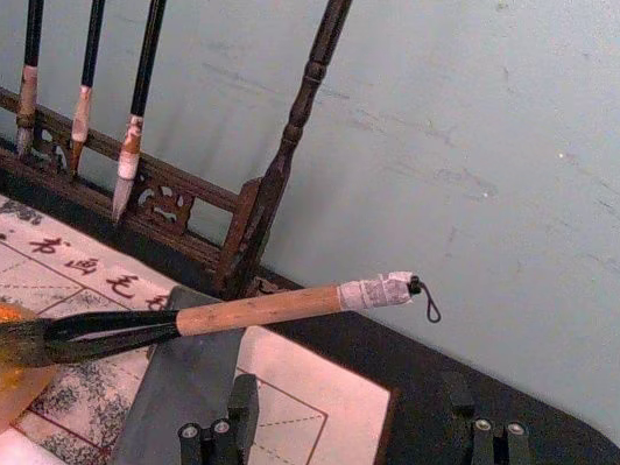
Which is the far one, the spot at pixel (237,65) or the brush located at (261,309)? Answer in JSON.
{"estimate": "spot at pixel (237,65)"}
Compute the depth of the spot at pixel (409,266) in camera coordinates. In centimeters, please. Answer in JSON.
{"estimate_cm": 42.0}
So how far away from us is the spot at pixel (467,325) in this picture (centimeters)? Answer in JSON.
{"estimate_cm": 42.2}
